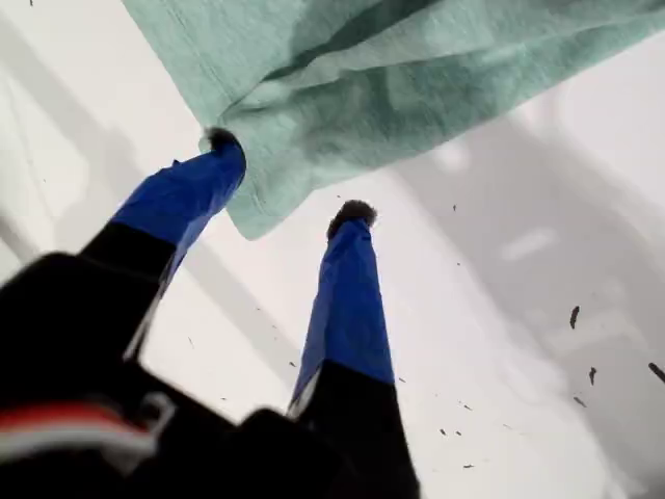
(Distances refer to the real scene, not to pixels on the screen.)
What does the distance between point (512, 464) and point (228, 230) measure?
0.654ft

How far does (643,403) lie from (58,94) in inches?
12.91

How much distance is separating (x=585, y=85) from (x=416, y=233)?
8.6 centimetres

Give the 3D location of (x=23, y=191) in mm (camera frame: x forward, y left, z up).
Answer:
(353, 210, 40)

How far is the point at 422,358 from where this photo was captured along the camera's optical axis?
0.867 feet

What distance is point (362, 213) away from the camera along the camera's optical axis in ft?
0.755

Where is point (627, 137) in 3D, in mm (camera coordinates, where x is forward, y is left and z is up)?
(166, -96, 36)

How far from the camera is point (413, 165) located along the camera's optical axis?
8.09 inches

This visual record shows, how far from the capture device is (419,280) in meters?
0.237

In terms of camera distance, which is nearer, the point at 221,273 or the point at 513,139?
the point at 513,139

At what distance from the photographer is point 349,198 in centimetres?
22.9

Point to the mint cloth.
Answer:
[416, 94]

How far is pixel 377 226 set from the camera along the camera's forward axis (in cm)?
23.0

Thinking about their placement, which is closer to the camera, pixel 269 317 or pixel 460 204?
pixel 460 204

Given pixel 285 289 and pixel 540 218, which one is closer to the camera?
pixel 540 218

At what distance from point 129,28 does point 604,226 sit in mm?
218

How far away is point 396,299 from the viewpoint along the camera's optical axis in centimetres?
25.0

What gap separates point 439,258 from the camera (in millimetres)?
225
